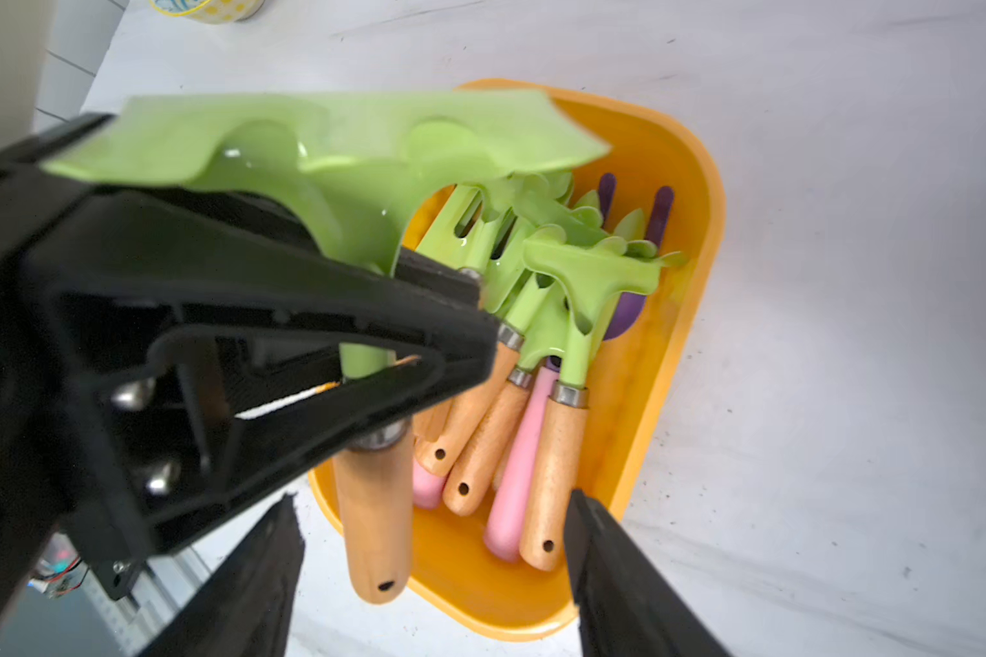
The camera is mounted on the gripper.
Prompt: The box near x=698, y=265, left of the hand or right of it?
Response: right

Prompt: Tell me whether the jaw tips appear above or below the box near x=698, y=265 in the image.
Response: below

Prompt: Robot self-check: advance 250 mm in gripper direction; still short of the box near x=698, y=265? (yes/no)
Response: no

